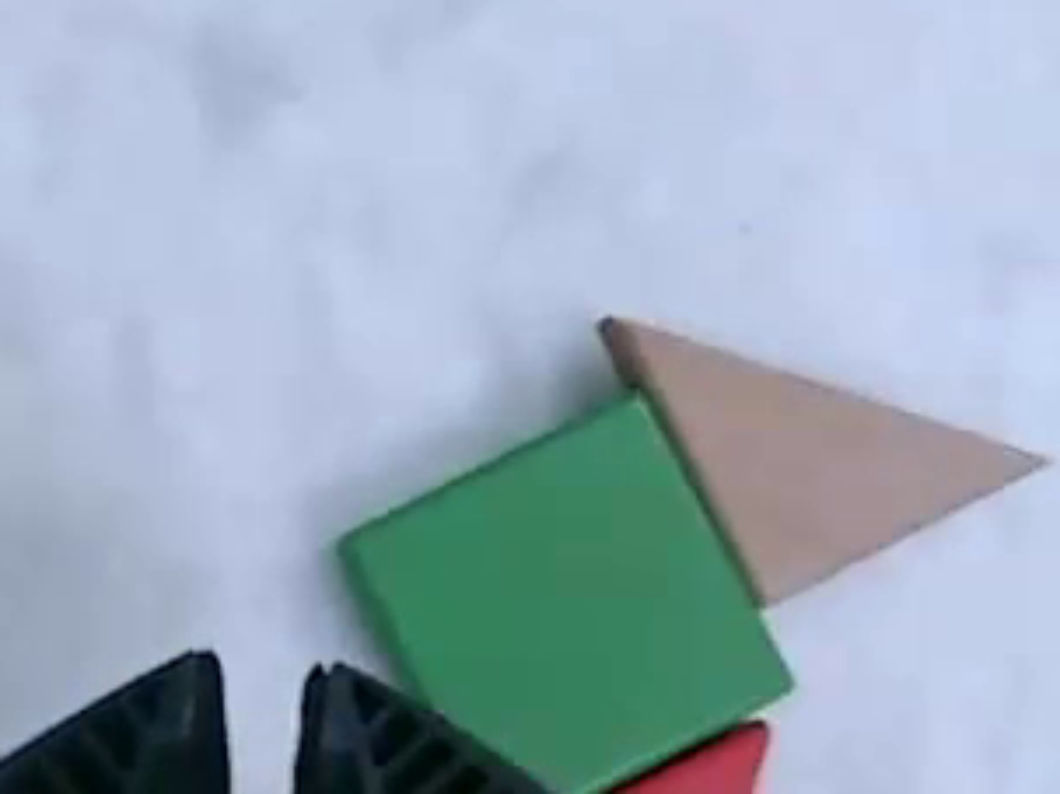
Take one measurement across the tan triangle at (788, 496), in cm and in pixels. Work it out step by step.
Actual span: about 2.4 cm
Opposite edges: (757, 597), (825, 384)
Span in the image = sqrt((825 - 757)^2 + (597 - 384)^2) = 224 px
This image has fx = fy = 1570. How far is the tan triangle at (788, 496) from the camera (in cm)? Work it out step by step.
Distance = focal length * actual span / span in the image = 1570 * 2.4 / 224 = 16.8 cm
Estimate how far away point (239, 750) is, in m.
0.16
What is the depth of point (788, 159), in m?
0.17
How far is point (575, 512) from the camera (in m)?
0.16
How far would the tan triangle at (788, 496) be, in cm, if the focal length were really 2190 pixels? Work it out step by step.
Distance = focal length * actual span / span in the image = 2190 * 2.4 / 224 = 23.5 cm
